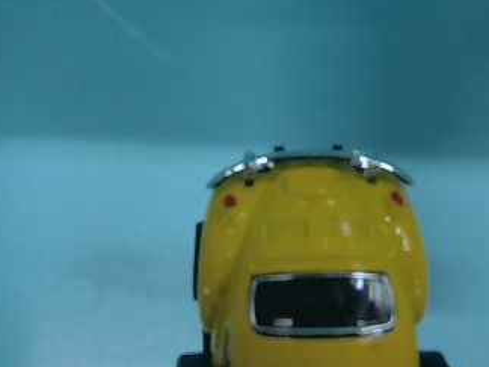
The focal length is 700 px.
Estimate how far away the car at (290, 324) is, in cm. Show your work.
True span ≈ 4.3 cm
Edges: (202, 324), (415, 324)
Apparent span = 415 − 202 = 213 px
Depth = focal length × true span / apparent span = 700 × 4.3 / 213 = 14.1 cm
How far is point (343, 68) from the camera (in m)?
0.205
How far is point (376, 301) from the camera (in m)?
0.130
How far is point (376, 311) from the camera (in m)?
0.130
